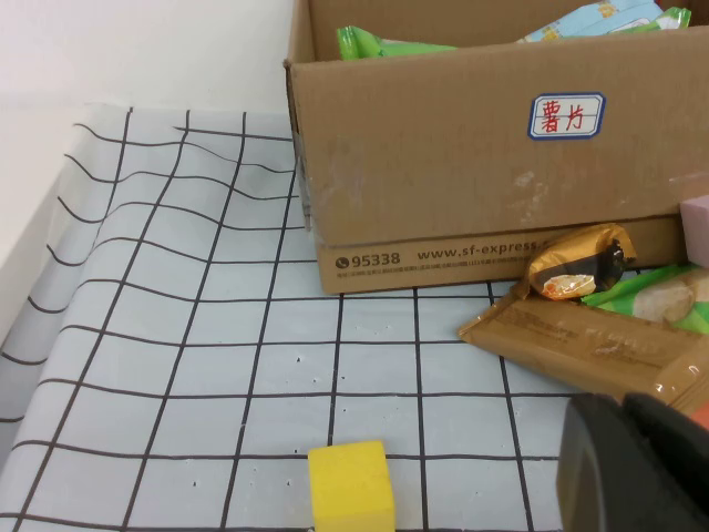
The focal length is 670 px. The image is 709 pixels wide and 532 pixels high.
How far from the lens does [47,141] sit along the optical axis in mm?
566

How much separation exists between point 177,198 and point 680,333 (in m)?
0.361

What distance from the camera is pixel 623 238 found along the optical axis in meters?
0.388

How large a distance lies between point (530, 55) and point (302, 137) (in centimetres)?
12.0

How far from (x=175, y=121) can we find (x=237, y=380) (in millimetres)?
293

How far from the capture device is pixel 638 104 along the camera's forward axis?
0.350m

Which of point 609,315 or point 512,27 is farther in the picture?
point 512,27

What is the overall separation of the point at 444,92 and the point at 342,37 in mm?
88

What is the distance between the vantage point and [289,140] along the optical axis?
1.928 feet

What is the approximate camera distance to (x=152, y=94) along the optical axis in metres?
0.595

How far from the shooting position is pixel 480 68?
0.333 metres

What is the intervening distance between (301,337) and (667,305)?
0.207 m

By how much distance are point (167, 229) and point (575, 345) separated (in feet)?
0.977

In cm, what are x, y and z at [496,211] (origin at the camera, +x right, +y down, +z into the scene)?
(8.6, -3.7, 39.2)

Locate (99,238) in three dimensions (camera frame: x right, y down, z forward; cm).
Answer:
(-18.2, -2.6, 48.9)

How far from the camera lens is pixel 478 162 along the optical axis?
36.9 centimetres

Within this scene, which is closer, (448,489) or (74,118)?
(448,489)

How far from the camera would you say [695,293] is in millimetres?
357

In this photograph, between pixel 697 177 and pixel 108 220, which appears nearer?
pixel 697 177

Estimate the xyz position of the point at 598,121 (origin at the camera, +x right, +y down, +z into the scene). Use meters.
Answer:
(0.131, -0.081, 0.355)

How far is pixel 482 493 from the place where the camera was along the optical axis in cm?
32.5
